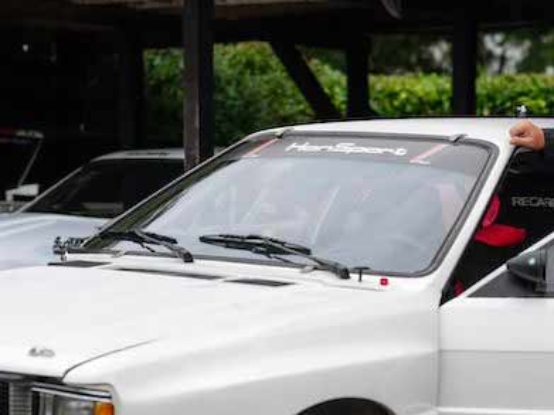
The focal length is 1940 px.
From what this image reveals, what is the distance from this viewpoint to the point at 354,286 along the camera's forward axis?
599cm

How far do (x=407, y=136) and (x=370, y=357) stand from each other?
124cm

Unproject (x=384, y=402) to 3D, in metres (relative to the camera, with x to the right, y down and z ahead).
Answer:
(0.32, 0.58, 5.77)

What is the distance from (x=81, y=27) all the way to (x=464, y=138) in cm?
1180

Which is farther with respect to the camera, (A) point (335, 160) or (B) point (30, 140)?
(B) point (30, 140)

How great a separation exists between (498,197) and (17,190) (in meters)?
7.34

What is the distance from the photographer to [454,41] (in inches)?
620

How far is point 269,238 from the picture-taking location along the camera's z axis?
20.9ft

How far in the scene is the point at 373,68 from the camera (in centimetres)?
3187

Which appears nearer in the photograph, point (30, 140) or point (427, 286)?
point (427, 286)

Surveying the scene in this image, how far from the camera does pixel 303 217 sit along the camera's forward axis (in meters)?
6.49

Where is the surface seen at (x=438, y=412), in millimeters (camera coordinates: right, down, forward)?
(499, 635, 5959)

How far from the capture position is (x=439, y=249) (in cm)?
615

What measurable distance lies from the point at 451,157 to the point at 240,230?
2.48 feet

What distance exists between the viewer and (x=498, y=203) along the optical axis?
6530mm

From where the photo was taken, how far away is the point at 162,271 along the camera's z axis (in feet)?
20.7

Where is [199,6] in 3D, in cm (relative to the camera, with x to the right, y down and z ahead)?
(-48, -124, 1208)

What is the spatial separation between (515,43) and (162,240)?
25987mm

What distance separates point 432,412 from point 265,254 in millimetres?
784

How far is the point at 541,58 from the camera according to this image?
30.0 m
